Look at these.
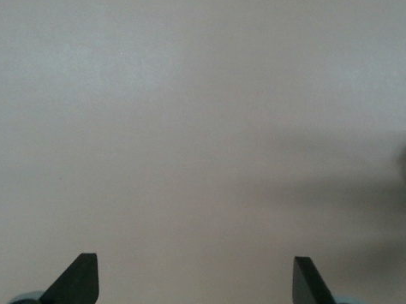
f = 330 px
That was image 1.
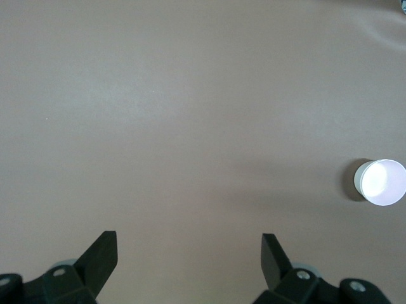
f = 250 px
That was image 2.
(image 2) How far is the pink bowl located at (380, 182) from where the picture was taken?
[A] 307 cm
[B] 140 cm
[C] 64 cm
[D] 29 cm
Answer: [C] 64 cm
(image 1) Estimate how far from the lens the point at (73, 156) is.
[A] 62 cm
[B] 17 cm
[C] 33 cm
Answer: [A] 62 cm
